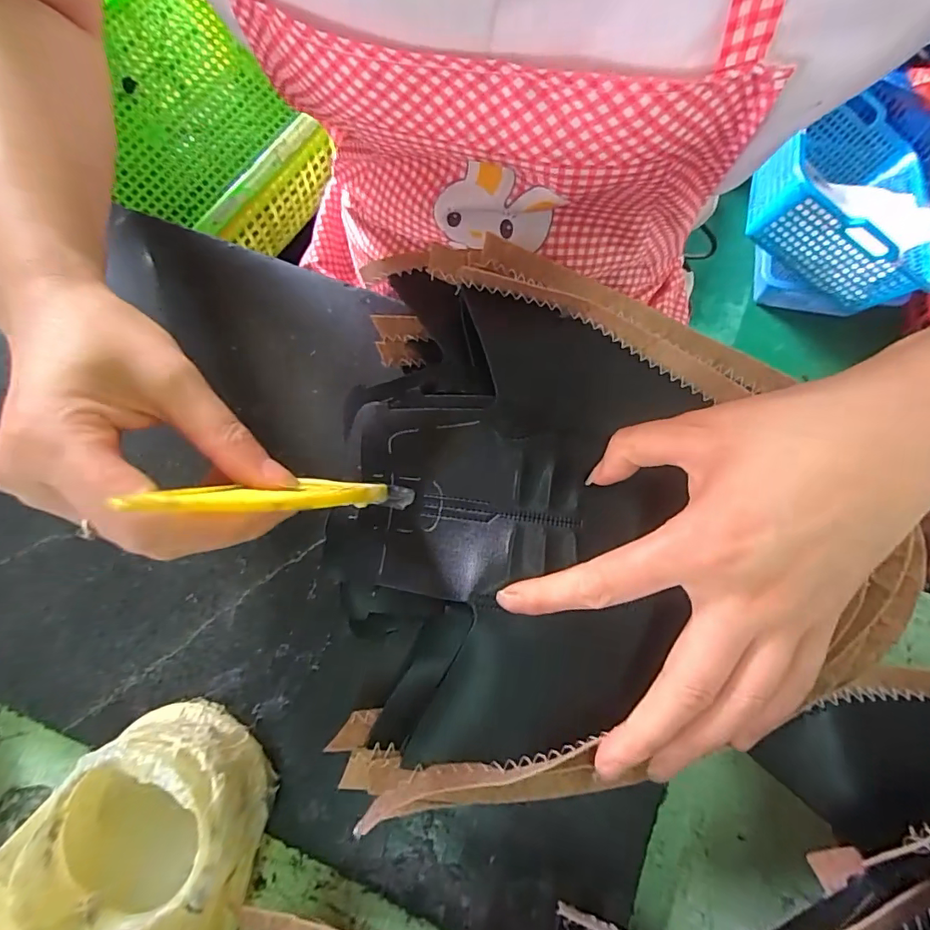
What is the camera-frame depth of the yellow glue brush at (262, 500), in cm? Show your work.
Opposite edges: (109, 502), (412, 491)
Actual span across the line of sight: about 12.4 cm
Span in pixels = sqrt((412 - 109)^2 + (502 - 491)^2) = 303 px
Focal length: about 500 px
Distance = focal length * actual span / span in pixels = 500 * 12.4 / 303 = 20.5 cm
